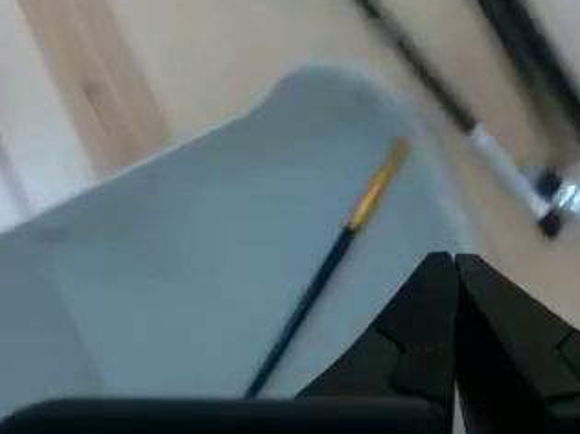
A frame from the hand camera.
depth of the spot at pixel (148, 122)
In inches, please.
Maybe 10.0 inches.

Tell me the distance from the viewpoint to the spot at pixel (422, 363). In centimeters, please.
6.5 centimeters.

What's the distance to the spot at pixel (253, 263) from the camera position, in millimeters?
It's roughly 249 millimeters from the lens.

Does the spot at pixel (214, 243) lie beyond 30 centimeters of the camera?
No.

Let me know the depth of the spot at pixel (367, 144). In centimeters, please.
It's 22.2 centimeters away.

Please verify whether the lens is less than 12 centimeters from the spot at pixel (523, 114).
No.

